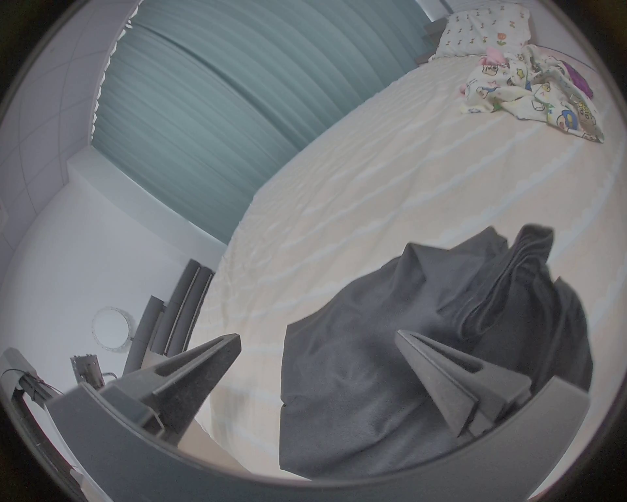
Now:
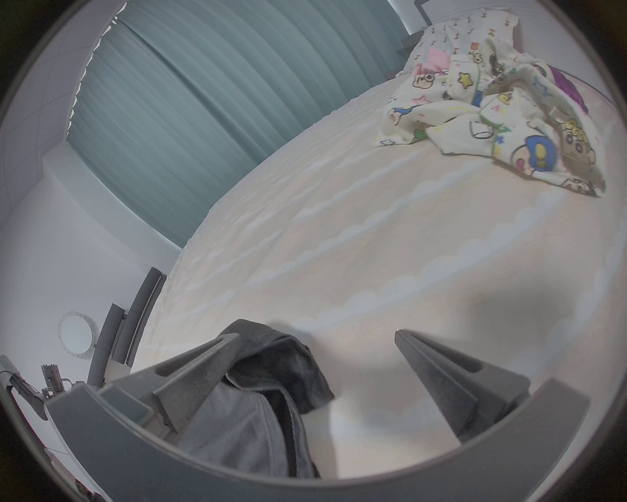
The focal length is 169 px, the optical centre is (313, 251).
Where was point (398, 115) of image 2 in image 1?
[485, 92]
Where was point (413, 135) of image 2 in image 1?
[493, 106]
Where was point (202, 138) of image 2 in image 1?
[241, 128]
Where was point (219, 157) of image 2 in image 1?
[259, 146]
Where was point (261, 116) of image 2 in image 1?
[300, 104]
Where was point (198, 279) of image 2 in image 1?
[296, 236]
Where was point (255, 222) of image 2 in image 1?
[364, 173]
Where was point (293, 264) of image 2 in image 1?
[453, 181]
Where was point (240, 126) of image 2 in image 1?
[280, 114]
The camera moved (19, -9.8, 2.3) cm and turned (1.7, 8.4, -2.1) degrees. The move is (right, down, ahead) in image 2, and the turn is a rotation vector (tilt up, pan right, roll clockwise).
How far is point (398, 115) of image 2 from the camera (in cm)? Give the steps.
Same point in image 1: (485, 92)
Lens distortion: too large to triangulate
Estimated depth ~ 16.9 cm
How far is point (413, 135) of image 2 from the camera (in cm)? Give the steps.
Same point in image 1: (493, 106)
Lens distortion: too large to triangulate
Estimated depth ~ 18.4 cm
